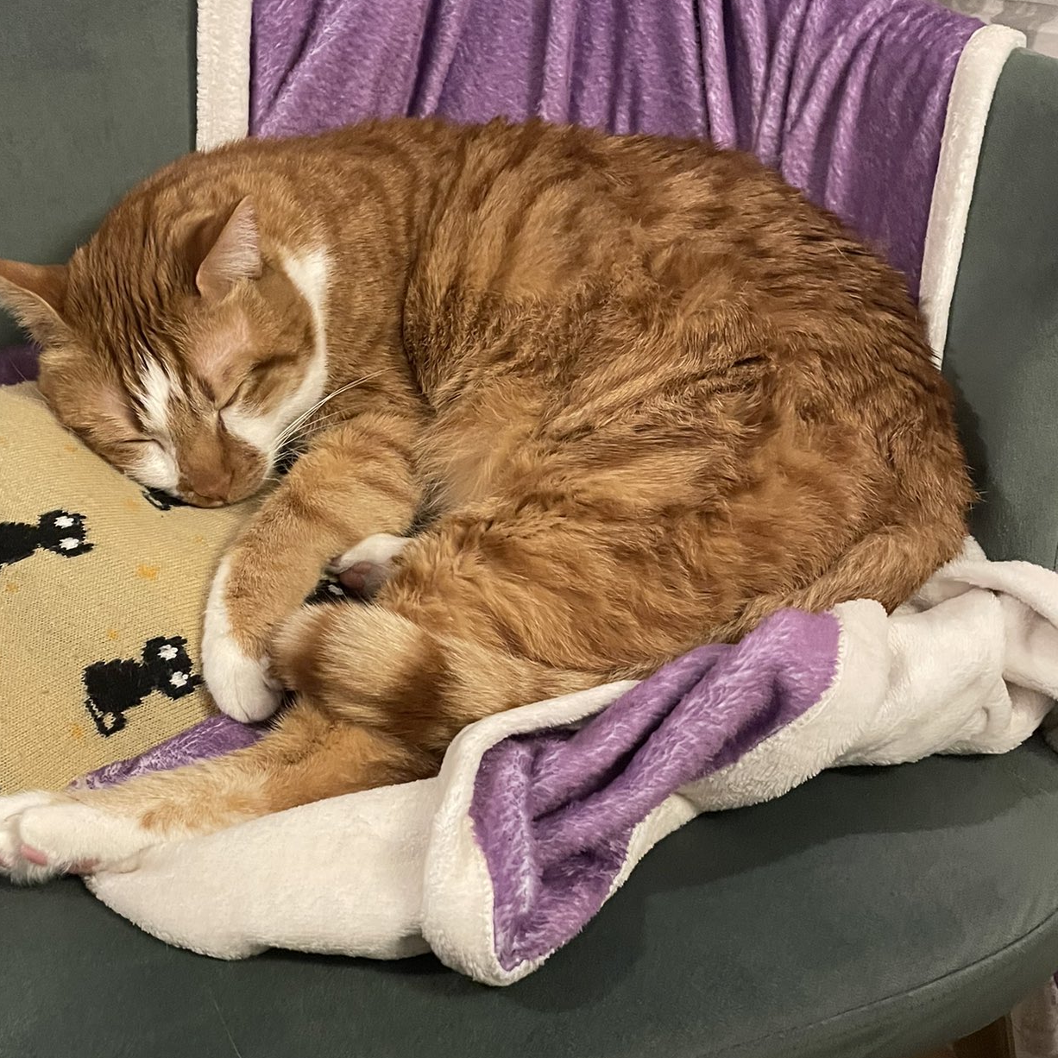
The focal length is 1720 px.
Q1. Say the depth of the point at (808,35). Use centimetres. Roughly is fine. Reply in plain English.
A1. From the lens, the point at (808,35) is about 75 cm away.

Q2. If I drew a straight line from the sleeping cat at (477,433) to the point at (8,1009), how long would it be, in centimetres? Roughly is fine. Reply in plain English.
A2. The sleeping cat at (477,433) and the point at (8,1009) sit about 34 cm from each other.

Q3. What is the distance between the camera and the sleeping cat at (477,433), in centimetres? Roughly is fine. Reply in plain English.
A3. In this image, the depth of the sleeping cat at (477,433) is roughly 74 cm.

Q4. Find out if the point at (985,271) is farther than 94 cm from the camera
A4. No.

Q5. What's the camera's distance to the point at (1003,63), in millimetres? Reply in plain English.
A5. The point at (1003,63) appears at a camera distance of 676 mm.

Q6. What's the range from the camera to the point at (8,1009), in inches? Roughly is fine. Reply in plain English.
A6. Seen from the camera, the point at (8,1009) lies at a depth of 21 in.

